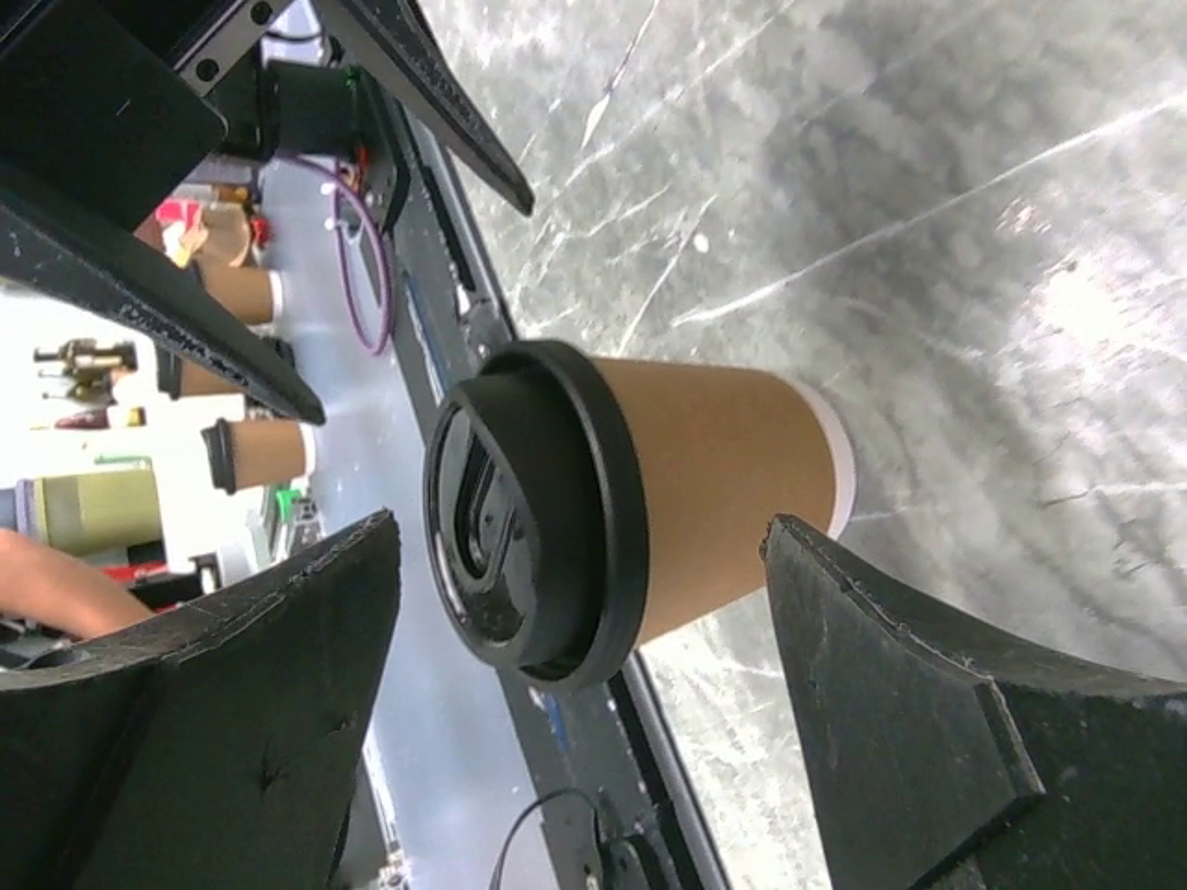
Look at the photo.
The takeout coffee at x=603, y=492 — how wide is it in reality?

roughly 0.077 metres

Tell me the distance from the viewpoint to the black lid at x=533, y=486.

roughly 0.152 metres

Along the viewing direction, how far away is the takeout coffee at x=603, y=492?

roughly 0.152 metres

